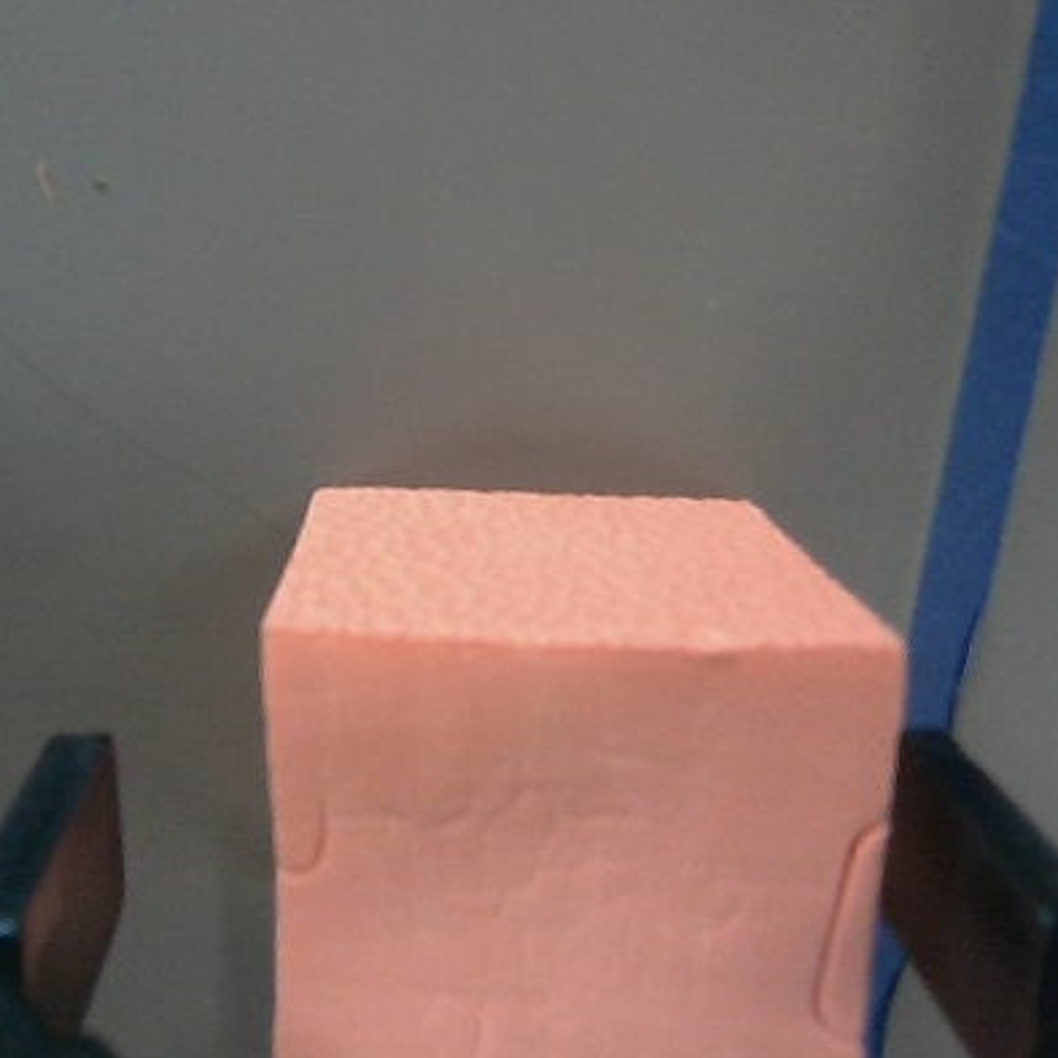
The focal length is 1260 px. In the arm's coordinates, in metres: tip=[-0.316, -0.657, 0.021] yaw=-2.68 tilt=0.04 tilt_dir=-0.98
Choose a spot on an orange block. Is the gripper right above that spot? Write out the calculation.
Orange block: pixel (580, 733)
Spot straight below the gripper: (492, 767)
Offset right in the image ≈ 0.007 m
Offset up in the image ≈ 0.020 m
Image right, in the arm's axes = (cos(yaw), sin(yaw)) = (cos(-2.68), sin(-2.68)) = (-0.895, -0.445)
Image up, in the arm's axes = (-sin(yaw), cos(yaw)) = (0.445, -0.895)
Move = offset right × image right + offset up × image up = 0.007 × (-0.895, -0.445) + 0.020 × (0.445, -0.895) = (0.003, -0.021) m
Target = tip + move = (-0.316, -0.657) + (0.003, -0.021) = (-0.313, -0.678) m
Distance to move = √(0.003² + (-0.021)²) = 0.021 m
Lined up (within 0.02 m)? 0.021 ≥ 0.02, so no
